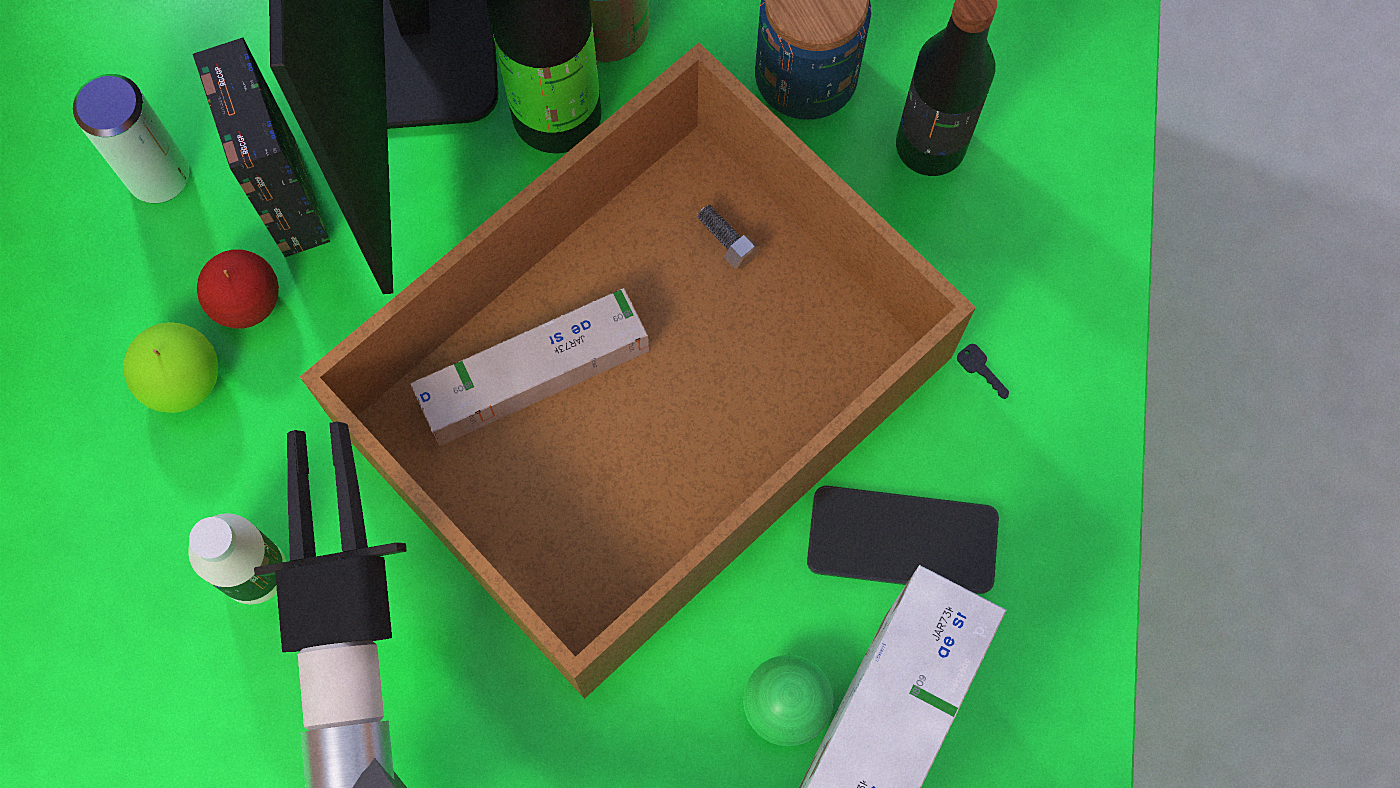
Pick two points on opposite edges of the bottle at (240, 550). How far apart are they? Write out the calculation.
Actual span ≈ 5.1 cm
Edge pixels: (216, 586), (257, 528)
Span in pixels = √((257 - 216)² + (586 - 528)²) = 71 px
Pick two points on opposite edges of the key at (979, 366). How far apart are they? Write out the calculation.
Actual span ≈ 5.1 cm
Edge pixels: (963, 349), (1008, 395)
Span in pixels = √((1008 - 963)² + (395 - 349)²) = 64 px
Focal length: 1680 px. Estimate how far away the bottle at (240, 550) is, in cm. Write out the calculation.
Distance = focal length · actual span / span in pixels = 1680 · 5.1 / 71 = 120.7 cm
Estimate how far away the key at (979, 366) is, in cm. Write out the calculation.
Distance = focal length · actual span / span in pixels = 1680 · 5.1 / 64 = 133.9 cm
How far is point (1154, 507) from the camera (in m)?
1.997
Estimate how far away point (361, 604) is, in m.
1.107
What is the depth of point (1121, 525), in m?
1.323
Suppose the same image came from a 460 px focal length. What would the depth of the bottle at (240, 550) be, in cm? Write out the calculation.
Distance = focal length · actual span / span in pixels = 460 · 5.1 / 71 = 33.0 cm
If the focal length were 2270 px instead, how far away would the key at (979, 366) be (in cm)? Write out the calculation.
Distance = focal length · actual span / span in pixels = 2270 · 5.1 / 64 = 180.9 cm
